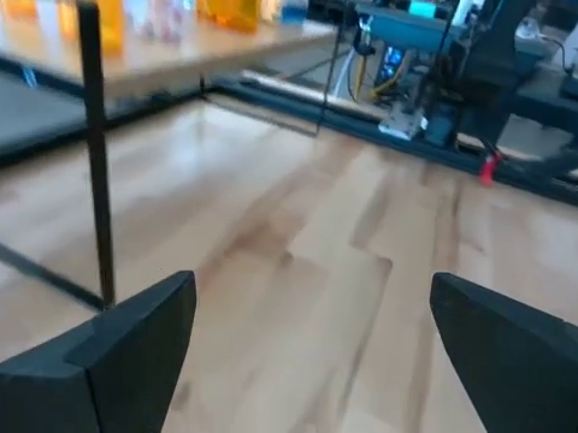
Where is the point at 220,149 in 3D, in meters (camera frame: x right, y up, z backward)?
(-0.084, 0.083, -0.483)

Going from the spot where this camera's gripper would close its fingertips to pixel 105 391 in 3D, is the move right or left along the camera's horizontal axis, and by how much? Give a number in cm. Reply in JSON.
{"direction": "left", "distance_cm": 3.7}

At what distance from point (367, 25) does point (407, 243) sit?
80.1 cm

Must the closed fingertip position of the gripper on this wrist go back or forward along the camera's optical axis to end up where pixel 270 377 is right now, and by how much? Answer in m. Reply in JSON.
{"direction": "forward", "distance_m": 0.123}

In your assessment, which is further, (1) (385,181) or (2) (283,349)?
(1) (385,181)

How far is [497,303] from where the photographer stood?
0.273 feet

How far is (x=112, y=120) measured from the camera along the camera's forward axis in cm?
47.3

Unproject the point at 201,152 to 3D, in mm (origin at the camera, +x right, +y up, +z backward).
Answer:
(-105, 77, -468)

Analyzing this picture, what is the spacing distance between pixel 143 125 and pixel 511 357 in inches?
19.95

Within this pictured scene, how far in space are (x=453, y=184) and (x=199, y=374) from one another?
1.365ft

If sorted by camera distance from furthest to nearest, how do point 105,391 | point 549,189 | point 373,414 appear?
point 549,189 > point 373,414 > point 105,391

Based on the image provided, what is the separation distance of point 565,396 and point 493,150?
0.58m

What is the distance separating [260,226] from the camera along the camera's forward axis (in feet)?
1.19

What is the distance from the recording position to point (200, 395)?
8.46 inches

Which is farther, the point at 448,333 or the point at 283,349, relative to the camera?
the point at 283,349

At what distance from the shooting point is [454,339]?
0.312 ft

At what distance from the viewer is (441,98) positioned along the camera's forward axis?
21.11 inches

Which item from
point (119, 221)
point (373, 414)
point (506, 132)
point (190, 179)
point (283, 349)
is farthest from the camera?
point (506, 132)

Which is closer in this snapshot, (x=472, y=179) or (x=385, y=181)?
(x=385, y=181)

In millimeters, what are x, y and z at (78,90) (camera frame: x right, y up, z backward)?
(-96, 57, -175)

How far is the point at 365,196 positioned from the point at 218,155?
0.18 metres

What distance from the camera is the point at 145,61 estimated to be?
220 millimetres

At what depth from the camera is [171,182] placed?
1.312ft

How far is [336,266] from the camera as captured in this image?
333 millimetres

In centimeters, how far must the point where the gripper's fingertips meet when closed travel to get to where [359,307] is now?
19.7

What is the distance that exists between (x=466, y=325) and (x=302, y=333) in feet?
0.61

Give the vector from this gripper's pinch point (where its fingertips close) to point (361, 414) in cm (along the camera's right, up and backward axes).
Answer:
(3.4, -9.4, -11.3)
